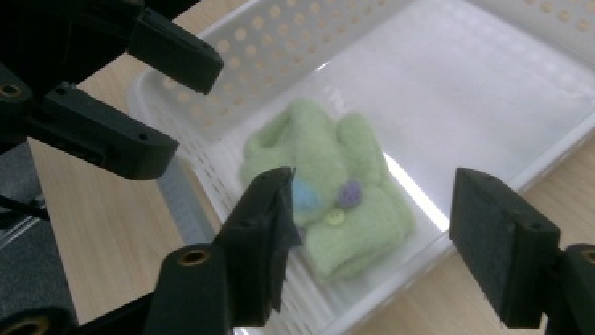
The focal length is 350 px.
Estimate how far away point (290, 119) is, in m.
0.22
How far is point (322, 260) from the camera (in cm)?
19.7
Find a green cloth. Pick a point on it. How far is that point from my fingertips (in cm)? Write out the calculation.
Where the fingertips would meet: at (367, 189), depth ≈ 11.2 cm
Green cloth: at (354, 218), depth ≈ 20.1 cm
Ahead = object depth - fingertip depth = 20.1 - 11.2 = 8.9 cm
Right of the fingertips ≈ -0.1 cm
Down from the fingertips ≈ 2.2 cm
Straight-line distance = √(ahead² + right² + down²) = √(8.9² + (-0.1)² + 2.2²) = 9.2 cm
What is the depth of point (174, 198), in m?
0.18
